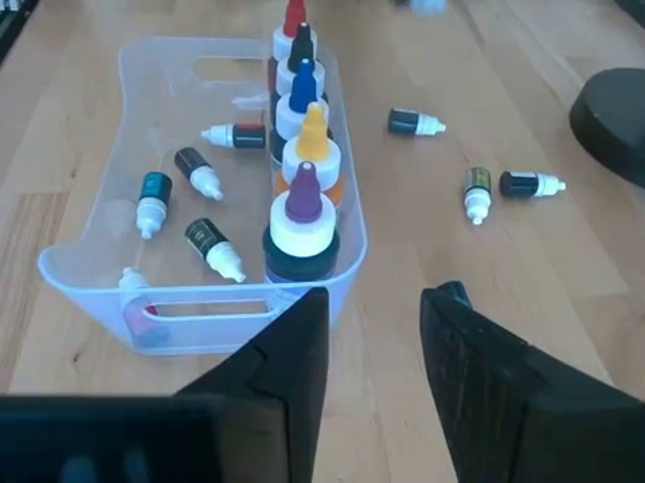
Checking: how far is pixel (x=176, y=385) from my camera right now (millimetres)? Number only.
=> 233
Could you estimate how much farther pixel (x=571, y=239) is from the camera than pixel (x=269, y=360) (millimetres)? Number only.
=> 241
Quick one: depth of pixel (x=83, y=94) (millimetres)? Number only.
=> 380
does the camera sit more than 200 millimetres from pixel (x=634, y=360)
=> yes
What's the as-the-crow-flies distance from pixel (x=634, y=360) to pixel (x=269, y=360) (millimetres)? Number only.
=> 275
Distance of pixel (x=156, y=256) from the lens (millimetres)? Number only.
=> 282
